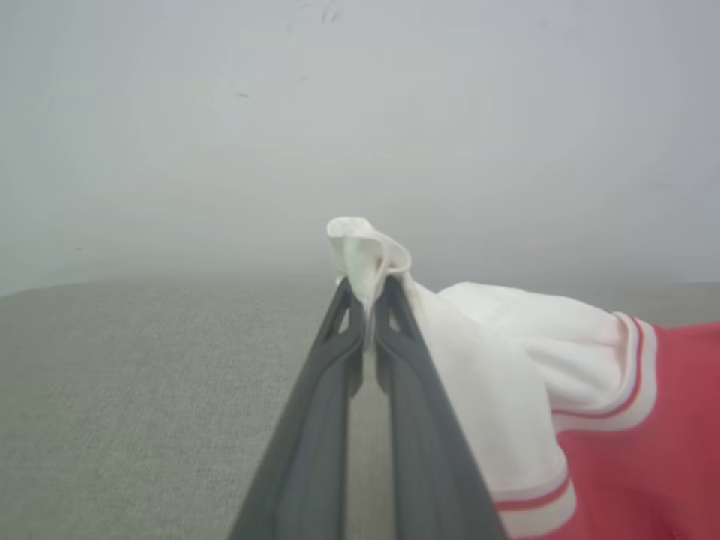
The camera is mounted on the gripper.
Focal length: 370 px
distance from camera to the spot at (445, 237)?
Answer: 59.6 centimetres
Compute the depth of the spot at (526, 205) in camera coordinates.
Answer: 57.1 centimetres
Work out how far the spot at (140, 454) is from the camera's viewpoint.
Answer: 24.8 centimetres
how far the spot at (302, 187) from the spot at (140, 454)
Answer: 38.0 centimetres
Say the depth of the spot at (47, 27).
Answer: 40.6 centimetres
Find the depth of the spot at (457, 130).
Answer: 49.6 centimetres
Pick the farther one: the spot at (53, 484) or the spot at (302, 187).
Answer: The spot at (302, 187)
